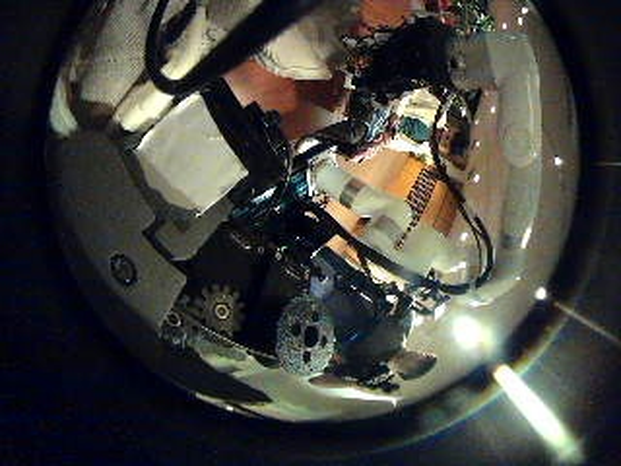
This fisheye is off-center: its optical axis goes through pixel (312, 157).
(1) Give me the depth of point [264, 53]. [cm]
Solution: 17.0 cm.
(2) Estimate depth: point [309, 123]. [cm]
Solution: 31.3 cm.
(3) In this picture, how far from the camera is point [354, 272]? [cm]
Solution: 62.0 cm.
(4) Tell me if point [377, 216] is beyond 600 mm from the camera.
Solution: No.
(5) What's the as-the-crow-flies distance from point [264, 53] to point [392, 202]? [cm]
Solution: 41.6 cm.
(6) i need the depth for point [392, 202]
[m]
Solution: 0.342 m.
